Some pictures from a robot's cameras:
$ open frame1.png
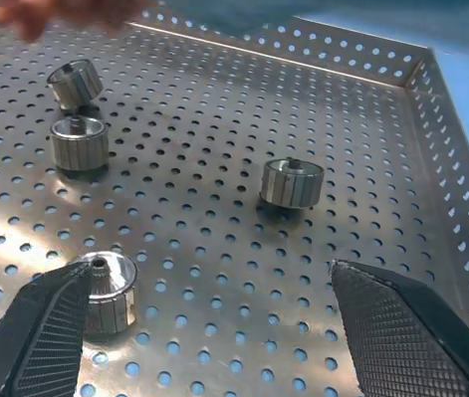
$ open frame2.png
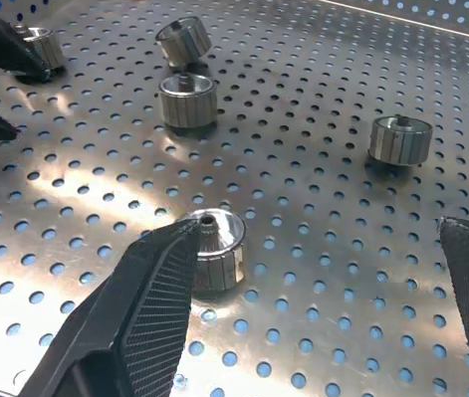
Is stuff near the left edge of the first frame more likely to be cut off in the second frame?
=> No
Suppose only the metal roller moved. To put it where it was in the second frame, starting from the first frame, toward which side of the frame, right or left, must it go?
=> Right
